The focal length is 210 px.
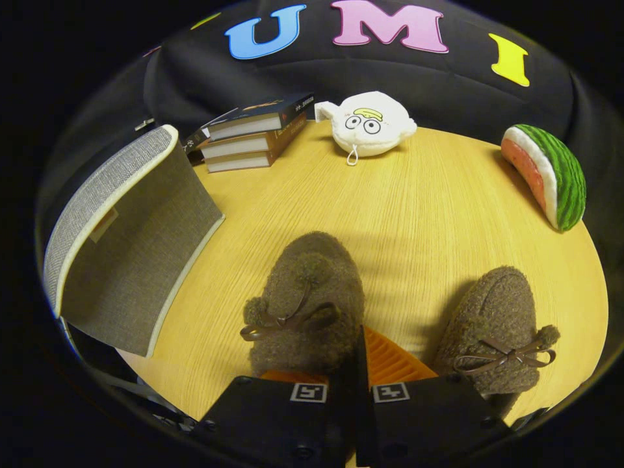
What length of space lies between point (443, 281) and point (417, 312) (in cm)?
4.8

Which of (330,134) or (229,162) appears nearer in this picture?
(229,162)

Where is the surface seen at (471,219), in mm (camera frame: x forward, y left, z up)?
(226, -210, 25)

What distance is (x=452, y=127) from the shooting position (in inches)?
19.65

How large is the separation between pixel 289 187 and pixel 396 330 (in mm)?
270

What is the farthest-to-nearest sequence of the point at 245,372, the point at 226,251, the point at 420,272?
the point at 226,251
the point at 420,272
the point at 245,372

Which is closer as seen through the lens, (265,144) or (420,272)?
(420,272)

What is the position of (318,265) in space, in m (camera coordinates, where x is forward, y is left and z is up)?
(0.151, -0.004, -0.026)

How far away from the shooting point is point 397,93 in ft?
1.57

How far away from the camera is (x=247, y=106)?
420mm

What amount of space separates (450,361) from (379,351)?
5.6 cm

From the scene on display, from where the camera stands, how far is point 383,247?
221mm

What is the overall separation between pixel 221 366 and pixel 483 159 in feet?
1.99

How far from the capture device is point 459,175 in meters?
0.30

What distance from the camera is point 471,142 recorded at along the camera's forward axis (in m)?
0.40

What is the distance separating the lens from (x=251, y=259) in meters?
0.24

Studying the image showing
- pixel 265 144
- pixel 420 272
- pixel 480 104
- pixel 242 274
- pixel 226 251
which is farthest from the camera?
pixel 480 104

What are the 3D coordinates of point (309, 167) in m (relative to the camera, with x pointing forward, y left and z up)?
(0.362, 0.009, 0.135)

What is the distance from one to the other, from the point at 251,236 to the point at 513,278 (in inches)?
11.35

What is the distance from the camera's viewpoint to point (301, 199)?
301 mm

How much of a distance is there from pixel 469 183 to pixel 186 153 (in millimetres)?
601

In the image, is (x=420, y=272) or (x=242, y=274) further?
(x=242, y=274)

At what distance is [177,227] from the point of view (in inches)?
8.74
